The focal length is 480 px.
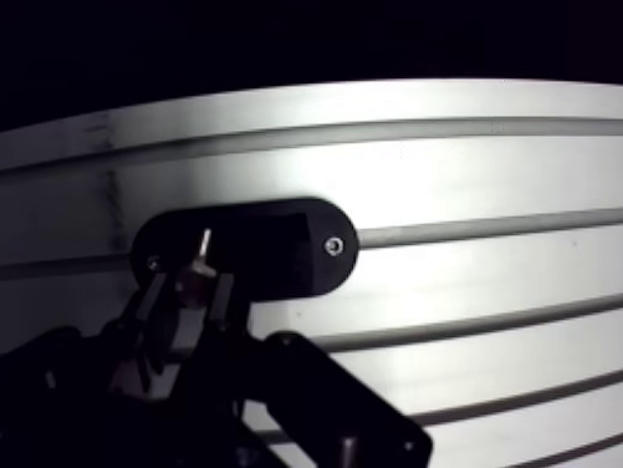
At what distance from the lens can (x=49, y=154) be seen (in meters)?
0.21

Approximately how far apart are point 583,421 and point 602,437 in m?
0.03

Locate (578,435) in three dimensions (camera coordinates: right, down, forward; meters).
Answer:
(0.170, 0.124, 0.246)

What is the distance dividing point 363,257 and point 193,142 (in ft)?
0.32

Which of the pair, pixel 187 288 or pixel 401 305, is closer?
pixel 187 288

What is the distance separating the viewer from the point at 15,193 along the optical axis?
0.21 m

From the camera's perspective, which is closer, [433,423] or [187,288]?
[187,288]

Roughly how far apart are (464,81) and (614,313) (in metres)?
0.16

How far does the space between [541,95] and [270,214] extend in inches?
5.98

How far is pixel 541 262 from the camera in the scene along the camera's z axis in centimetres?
23.0

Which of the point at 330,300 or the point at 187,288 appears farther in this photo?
the point at 330,300

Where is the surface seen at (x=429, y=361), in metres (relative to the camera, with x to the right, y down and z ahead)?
(0.061, 0.065, 0.233)

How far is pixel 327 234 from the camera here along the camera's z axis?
21.0 centimetres

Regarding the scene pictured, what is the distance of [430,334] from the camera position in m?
0.24

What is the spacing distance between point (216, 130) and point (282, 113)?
0.03 meters

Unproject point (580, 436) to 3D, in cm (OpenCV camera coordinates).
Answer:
(17.2, 12.5, 24.6)

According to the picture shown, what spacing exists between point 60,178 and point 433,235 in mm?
186

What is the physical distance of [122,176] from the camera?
212 millimetres

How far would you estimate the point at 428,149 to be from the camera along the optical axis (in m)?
0.22

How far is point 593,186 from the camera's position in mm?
226

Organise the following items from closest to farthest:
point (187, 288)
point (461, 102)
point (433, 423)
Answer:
1. point (187, 288)
2. point (461, 102)
3. point (433, 423)

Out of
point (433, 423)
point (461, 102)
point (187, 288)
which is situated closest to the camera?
point (187, 288)

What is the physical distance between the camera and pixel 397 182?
220 millimetres
